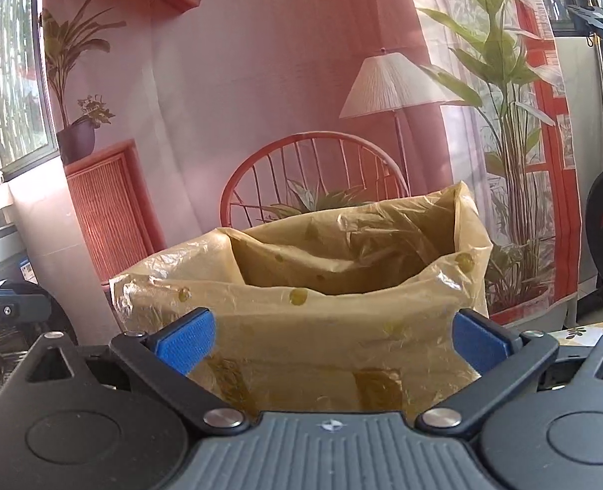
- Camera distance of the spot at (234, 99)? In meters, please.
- Somewhere near 0.691 m.
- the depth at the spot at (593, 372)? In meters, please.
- It's about 0.059 m away.
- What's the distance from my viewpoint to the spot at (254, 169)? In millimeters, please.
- It's roughly 731 mm from the lens.
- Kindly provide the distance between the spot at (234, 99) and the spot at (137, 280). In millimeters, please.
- Close to 518 mm.
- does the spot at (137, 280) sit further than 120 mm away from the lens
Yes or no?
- yes
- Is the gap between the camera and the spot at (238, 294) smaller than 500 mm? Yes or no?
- yes
